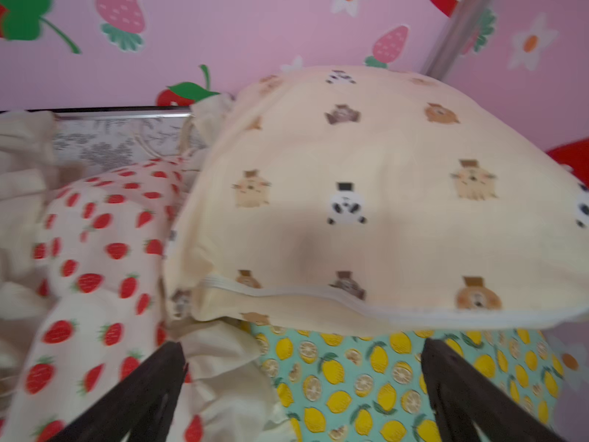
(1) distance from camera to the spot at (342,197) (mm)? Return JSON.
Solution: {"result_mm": 192}
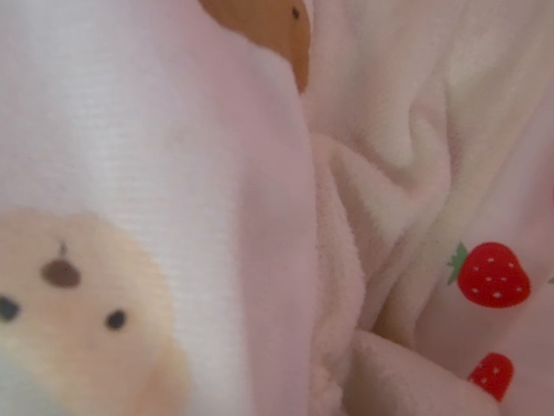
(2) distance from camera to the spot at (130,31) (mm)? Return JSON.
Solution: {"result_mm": 69}
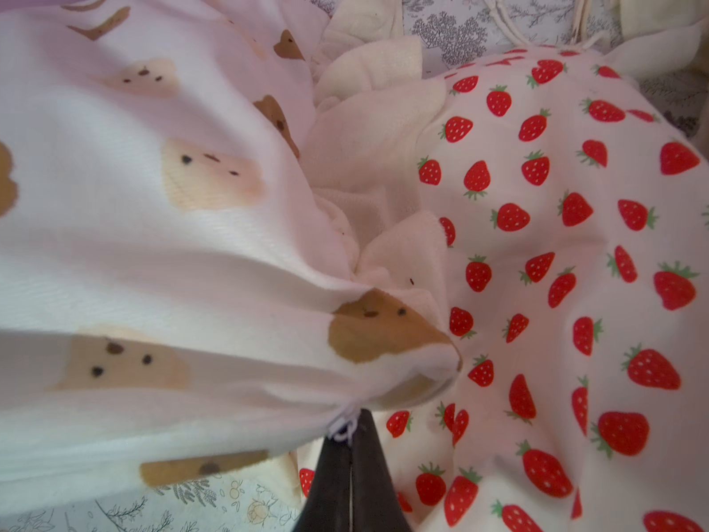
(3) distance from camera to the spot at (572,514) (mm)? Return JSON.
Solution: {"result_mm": 116}
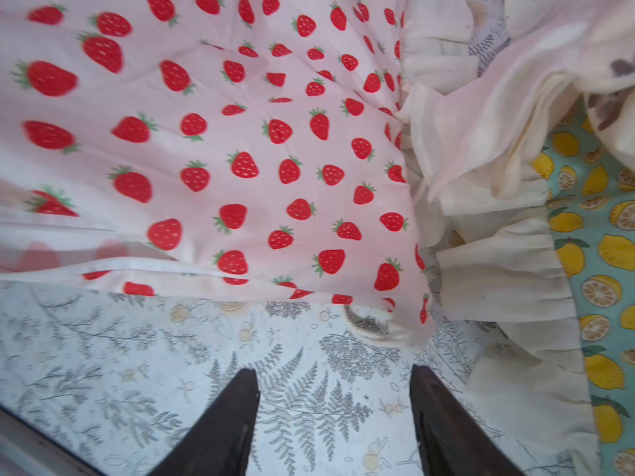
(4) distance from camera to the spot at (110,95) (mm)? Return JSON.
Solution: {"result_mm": 158}
